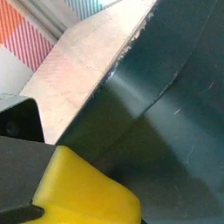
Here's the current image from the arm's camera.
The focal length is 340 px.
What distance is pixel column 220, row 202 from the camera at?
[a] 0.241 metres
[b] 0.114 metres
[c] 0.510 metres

b

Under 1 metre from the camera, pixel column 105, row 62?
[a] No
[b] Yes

b

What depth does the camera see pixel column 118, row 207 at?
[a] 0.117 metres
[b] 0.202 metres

a

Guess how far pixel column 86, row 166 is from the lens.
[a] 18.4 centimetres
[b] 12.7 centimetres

b

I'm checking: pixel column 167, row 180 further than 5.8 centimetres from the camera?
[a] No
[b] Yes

b

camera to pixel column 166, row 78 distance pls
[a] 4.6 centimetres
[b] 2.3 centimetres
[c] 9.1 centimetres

c

